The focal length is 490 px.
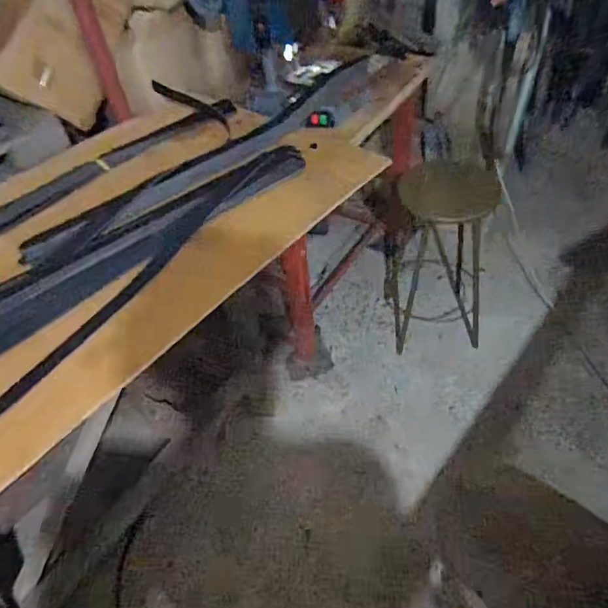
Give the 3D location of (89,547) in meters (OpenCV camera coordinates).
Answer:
(-0.566, 0.644, 1.286)

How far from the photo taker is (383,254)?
203.0 cm

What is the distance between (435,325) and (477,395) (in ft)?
0.90

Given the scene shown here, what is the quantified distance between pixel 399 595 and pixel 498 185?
4.913 feet

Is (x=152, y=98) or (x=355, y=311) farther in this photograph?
(x=355, y=311)

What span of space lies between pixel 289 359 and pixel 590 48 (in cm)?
135.3

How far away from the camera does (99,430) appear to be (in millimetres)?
1241

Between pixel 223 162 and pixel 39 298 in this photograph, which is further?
pixel 223 162

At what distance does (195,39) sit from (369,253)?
1016mm

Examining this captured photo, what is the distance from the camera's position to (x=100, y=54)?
129.4cm

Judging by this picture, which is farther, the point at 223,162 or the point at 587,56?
the point at 587,56

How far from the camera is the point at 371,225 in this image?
2.04 meters

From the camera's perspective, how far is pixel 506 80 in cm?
166.8

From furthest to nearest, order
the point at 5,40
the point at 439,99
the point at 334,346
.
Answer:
the point at 439,99 → the point at 334,346 → the point at 5,40

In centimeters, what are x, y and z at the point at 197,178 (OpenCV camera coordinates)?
(-25.8, -30.4, 117.5)

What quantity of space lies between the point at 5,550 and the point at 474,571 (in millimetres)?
1263

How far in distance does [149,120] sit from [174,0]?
1.075ft

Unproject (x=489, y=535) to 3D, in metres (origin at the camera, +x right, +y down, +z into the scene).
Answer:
(0.517, 0.646, 1.355)

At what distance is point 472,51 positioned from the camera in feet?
6.32

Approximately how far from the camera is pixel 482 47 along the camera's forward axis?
6.293 ft

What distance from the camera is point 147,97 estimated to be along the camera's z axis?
1.43 metres

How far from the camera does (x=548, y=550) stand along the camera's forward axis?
1.27 m

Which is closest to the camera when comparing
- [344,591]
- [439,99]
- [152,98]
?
[344,591]
